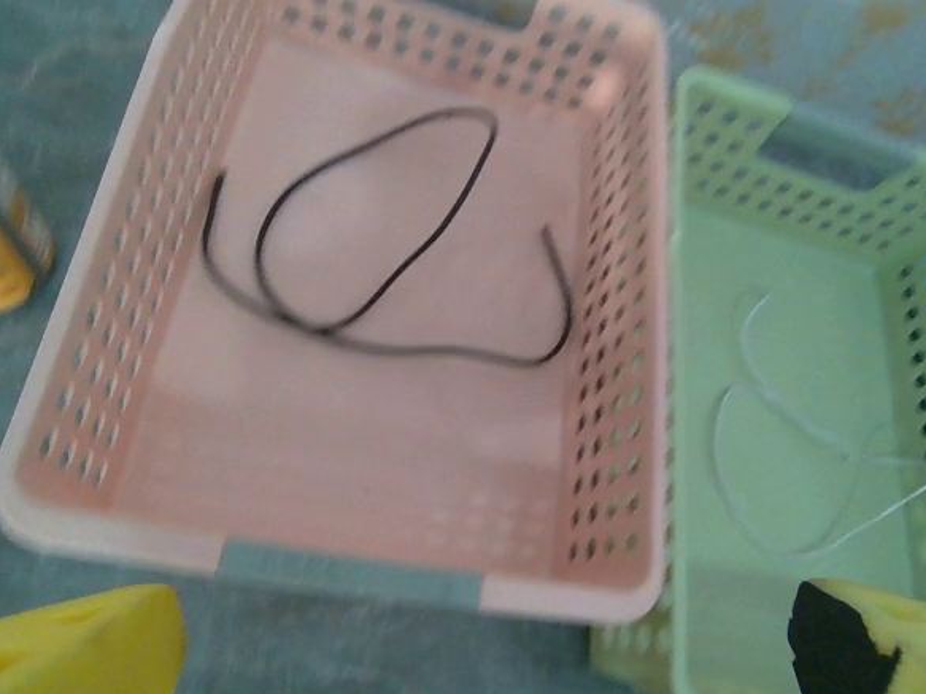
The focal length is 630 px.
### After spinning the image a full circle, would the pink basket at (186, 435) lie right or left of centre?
Left

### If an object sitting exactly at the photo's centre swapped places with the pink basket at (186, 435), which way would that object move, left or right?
Left

